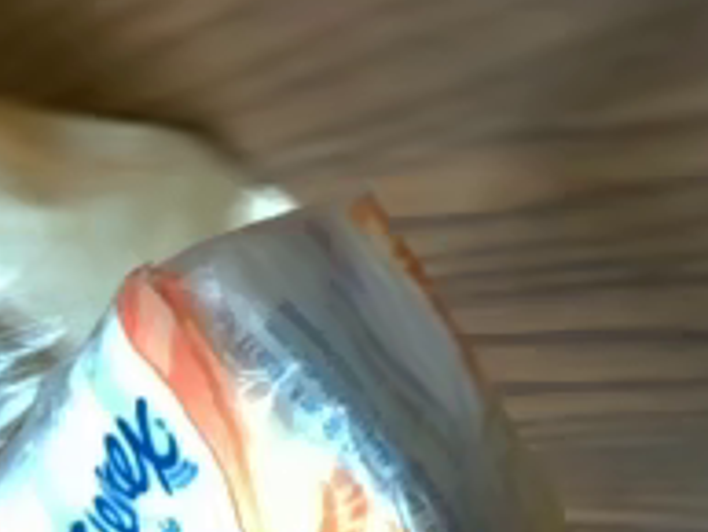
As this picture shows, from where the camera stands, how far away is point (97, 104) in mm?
242

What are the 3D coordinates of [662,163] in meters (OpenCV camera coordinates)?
(0.047, -0.016, 0.178)

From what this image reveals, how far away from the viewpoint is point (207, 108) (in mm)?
226

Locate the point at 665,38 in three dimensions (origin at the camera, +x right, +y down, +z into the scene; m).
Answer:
(0.046, -0.033, 0.171)

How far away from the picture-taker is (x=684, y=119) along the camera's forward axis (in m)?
0.174

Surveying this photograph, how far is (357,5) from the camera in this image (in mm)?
200

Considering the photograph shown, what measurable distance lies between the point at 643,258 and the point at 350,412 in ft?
0.371

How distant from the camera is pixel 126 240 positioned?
211mm

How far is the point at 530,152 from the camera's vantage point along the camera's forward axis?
19.1 centimetres

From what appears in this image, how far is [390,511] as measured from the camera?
3.24 inches

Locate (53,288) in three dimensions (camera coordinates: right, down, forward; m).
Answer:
(-0.048, 0.004, 0.208)

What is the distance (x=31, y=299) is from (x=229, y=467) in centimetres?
12.4

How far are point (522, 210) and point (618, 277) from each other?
0.019 m

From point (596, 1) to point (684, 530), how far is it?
0.298ft

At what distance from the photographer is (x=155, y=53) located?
0.748 ft

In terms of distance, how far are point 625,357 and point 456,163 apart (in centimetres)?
4.3

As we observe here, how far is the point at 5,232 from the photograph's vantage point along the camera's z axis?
0.667 ft
